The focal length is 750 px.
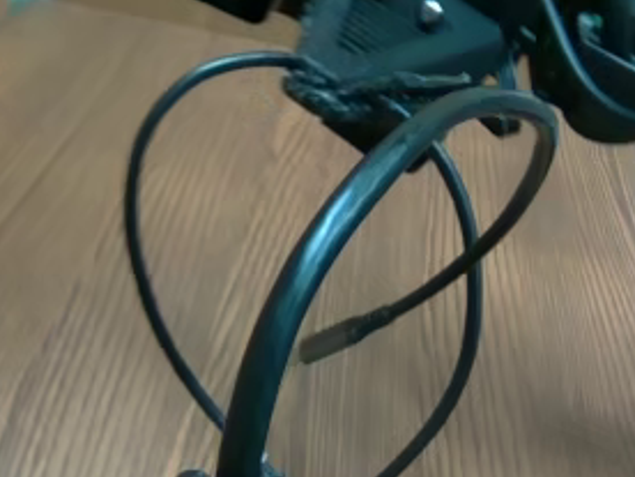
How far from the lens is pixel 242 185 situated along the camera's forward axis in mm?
736

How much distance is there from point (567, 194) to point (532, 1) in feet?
1.98

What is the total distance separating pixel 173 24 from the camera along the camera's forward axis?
0.98m

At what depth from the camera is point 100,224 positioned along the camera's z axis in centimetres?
65.2

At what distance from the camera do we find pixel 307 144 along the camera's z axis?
81.2 centimetres

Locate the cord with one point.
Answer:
[300,296]

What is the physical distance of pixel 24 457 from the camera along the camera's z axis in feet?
1.53

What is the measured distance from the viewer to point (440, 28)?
0.830ft

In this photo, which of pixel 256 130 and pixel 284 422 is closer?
pixel 284 422

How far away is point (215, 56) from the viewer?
3.049ft

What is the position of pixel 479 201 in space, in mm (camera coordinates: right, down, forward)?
(163, -37, 785)

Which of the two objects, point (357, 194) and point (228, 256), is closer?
point (357, 194)

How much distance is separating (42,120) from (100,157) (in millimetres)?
88

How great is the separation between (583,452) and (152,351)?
1.064 ft

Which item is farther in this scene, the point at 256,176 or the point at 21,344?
the point at 256,176

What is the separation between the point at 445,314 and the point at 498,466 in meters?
0.15

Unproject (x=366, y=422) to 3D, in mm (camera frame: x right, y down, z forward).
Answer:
(34, 133, 544)

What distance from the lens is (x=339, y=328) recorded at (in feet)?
1.93
